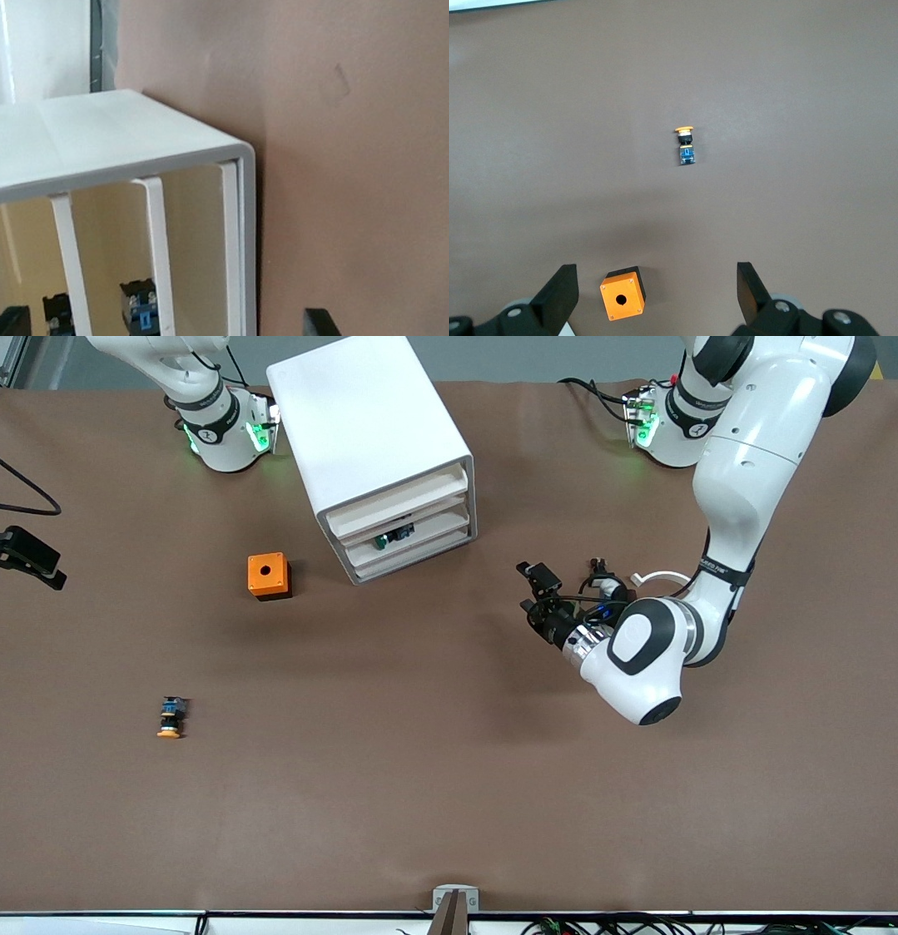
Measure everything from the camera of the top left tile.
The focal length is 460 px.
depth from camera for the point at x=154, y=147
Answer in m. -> 0.362 meters.
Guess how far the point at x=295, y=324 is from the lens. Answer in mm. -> 373 millimeters.
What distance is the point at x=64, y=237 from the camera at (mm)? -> 321 millimeters.
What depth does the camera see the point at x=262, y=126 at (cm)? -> 37.5 centimeters.
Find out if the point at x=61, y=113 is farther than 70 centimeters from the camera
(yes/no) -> No.
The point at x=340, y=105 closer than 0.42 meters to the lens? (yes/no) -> Yes.
